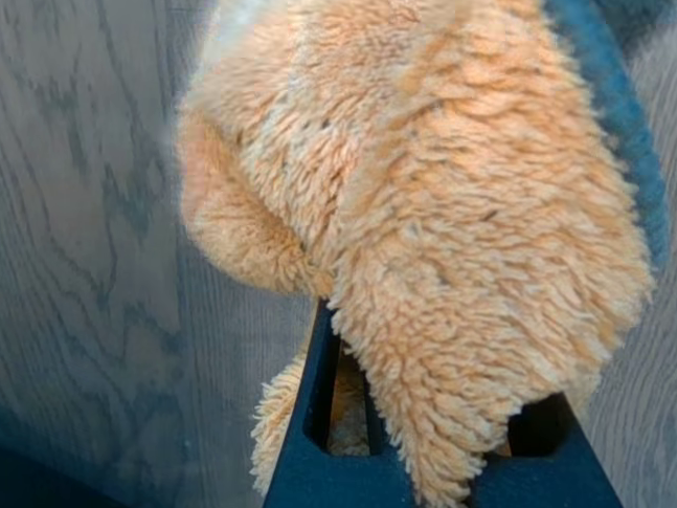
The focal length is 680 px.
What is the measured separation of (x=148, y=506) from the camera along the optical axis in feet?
1.766

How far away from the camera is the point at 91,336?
0.477 metres

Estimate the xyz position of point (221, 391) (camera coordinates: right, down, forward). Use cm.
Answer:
(-8.6, 10.1, 49.1)

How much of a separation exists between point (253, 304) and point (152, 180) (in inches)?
4.17

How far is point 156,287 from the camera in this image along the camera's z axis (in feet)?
1.504

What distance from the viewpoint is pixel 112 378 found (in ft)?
1.608

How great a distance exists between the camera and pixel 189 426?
0.505m

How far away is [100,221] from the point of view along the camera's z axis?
44.1cm

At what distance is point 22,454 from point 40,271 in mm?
160

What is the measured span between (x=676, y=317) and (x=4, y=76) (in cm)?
46.0

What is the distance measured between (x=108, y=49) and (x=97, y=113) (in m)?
0.039

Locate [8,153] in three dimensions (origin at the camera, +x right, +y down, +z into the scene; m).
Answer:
(-0.207, -0.063, 0.425)

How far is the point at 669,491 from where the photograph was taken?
51.8 centimetres

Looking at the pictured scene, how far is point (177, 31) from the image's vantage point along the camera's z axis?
390 mm

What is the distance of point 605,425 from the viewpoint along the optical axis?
0.492 m

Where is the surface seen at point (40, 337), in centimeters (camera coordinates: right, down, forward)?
(-21.2, 6.0, 47.8)

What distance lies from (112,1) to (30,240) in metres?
0.167
